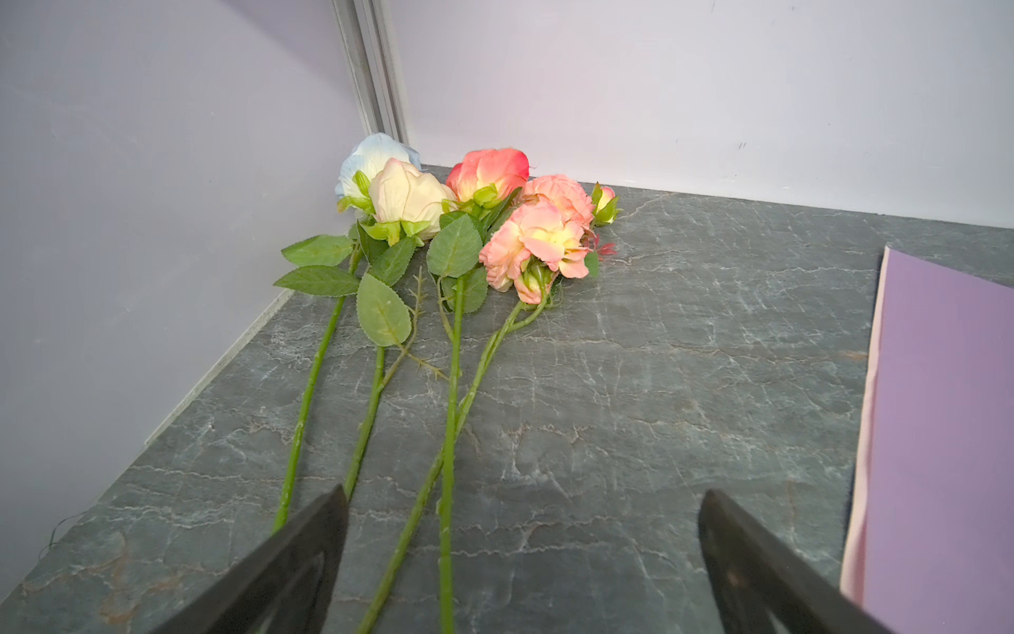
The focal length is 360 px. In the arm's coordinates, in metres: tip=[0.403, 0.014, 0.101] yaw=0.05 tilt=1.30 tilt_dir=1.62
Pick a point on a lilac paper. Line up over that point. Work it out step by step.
Lilac paper: at (935, 564)
Going straight down, the gripper lands at: (512, 599)
Error right in the image ≈ 0.187 m
Error up in the image ≈ 0.008 m
Image right, in the arm's axes = (cos(yaw), sin(yaw)) = (cos(0.05), sin(0.05)) = (0.999, 0.050)
Image up, in the arm's axes = (-sin(yaw), cos(yaw)) = (-0.050, 0.999)
Move = error right · image right + error up · image up = 0.187 · (0.999, 0.050) + 0.008 · (-0.050, 0.999) = (0.186, 0.017) m
New position = tip + move = (0.403, 0.014) + (0.186, 0.017) = (0.589, 0.031) m
Distance to move = √(0.186² + 0.017²) = 0.187 m
Lined up before moving (within 0.02 m)? 0.187 ≥ 0.02, so no
